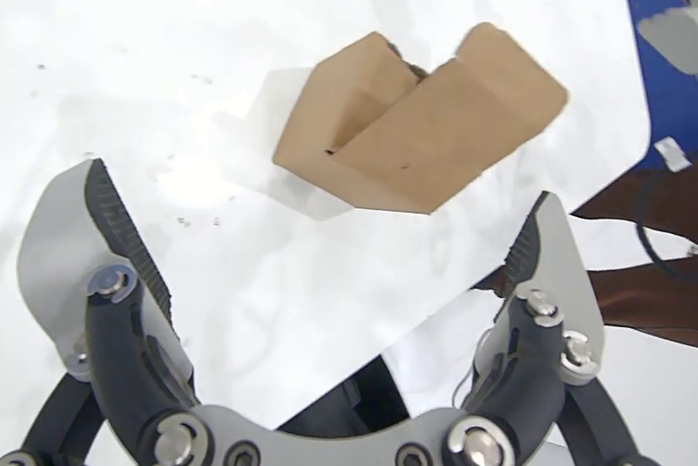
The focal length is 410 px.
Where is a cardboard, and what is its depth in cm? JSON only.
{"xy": [380, 136], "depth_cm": 20.5}
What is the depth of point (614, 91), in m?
0.516
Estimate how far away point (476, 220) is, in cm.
38.4
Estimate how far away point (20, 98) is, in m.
0.211
